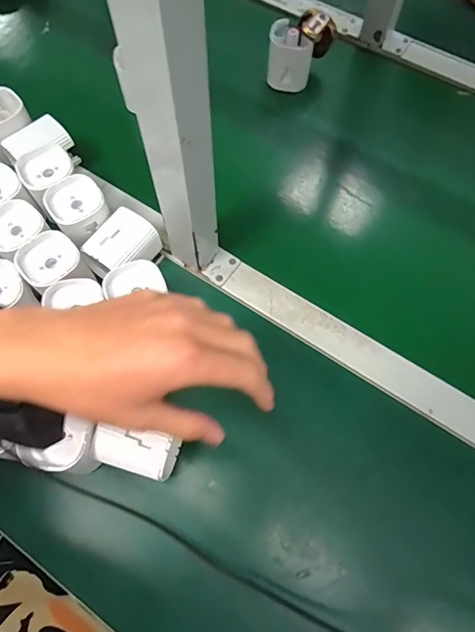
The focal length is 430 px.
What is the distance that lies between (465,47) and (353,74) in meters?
0.224

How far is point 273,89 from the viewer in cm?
58.2

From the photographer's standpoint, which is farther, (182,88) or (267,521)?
(267,521)

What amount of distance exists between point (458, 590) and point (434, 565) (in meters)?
0.026

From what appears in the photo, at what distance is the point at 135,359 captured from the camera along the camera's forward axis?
0.222m

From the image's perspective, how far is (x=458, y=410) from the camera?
1.350 ft

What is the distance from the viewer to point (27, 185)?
1.421 feet

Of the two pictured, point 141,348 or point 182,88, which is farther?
point 182,88

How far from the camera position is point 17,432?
0.814ft

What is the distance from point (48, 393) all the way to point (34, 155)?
0.340m

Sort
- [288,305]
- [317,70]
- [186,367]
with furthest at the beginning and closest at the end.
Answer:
[317,70]
[288,305]
[186,367]

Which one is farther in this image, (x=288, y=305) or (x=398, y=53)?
(x=398, y=53)

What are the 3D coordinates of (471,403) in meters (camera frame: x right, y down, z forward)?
(0.228, 0.086, 0.416)

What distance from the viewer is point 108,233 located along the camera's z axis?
426 millimetres

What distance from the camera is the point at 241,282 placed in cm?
46.6

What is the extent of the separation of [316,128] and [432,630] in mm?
574

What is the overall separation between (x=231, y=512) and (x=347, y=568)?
0.440 ft

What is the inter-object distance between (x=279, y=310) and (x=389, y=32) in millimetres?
456

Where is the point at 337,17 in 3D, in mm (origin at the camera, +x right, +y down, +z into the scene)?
(149, -445, 635)

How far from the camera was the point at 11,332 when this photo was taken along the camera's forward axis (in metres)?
0.229

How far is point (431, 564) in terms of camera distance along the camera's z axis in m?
0.402

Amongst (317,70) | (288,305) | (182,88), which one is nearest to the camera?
(182,88)

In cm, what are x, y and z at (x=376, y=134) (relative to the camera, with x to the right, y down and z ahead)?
(19.9, -25.9, 61.0)
